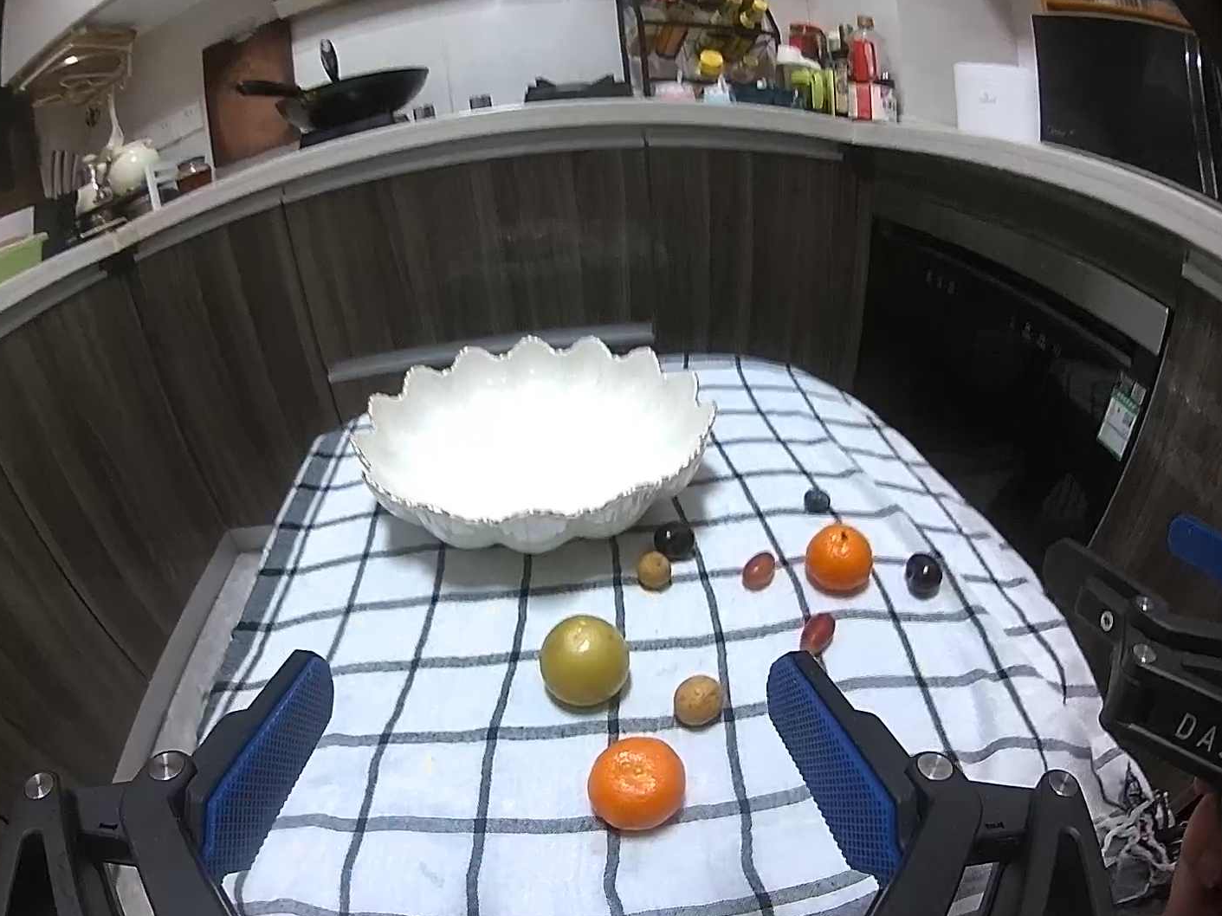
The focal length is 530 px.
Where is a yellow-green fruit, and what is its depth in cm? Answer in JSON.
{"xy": [585, 661], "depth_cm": 25.7}
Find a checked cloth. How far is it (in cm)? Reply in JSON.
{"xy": [470, 867], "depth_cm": 20.4}
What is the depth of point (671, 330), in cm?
88.1
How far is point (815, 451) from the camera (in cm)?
43.9
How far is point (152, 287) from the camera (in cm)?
73.7
